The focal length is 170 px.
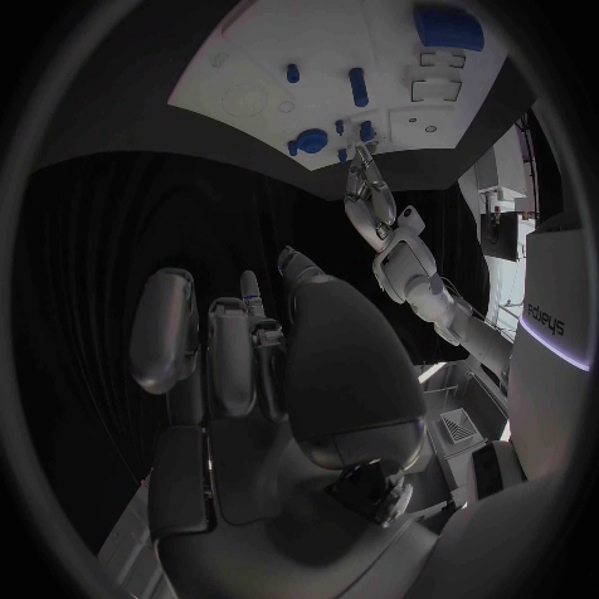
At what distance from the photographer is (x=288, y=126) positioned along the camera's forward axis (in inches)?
9.11

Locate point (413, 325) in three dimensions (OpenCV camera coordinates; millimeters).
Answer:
(849, 153, 1091)

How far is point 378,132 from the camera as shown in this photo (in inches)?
9.45

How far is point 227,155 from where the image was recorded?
0.288 metres

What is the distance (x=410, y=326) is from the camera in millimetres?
1094

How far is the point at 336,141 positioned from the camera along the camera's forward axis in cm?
29.1

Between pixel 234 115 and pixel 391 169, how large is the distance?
0.464m

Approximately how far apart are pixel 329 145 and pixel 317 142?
0.180 feet

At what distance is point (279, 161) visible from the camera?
14.59 inches

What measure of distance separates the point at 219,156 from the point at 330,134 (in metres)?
0.230

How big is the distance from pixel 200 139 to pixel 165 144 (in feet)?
0.207

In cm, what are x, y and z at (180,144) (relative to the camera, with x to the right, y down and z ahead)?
(-20.5, -21.8, 20.1)

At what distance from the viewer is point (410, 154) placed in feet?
1.027

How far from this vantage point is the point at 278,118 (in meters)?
0.209

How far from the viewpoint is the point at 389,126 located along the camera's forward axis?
0.219m

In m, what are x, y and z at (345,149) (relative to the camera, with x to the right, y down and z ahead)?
(0.107, -0.275, 0.320)
